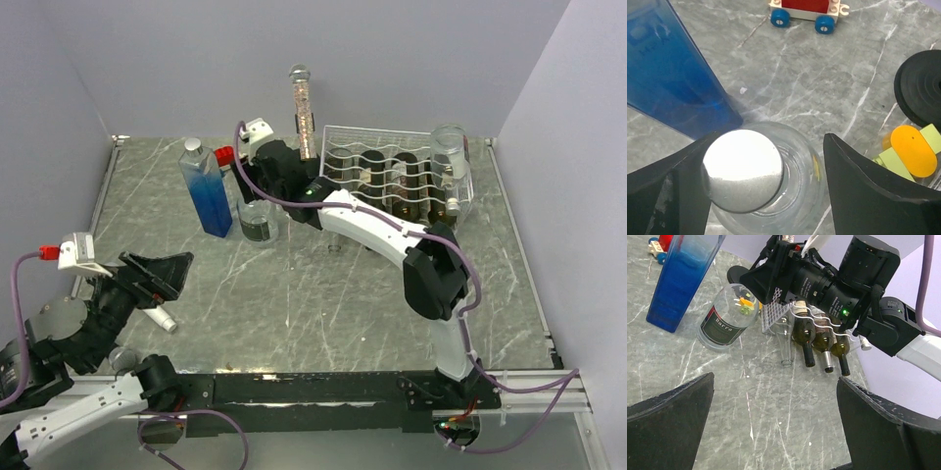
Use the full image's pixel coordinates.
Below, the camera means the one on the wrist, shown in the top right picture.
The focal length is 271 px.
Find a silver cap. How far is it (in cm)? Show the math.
Location: (743, 169)
Edges: (734, 130), (751, 211)
Size in pixels = sqrt((751 - 734)^2 + (211 - 130)^2) = 83 px
Real size ≈ 3.2 cm
Depth = focal length * real size / size in pixels = 271 * 3.2 / 83 = 10.4 cm
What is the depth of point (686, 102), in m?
0.213
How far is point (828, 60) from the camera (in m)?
0.382
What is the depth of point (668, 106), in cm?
20.2
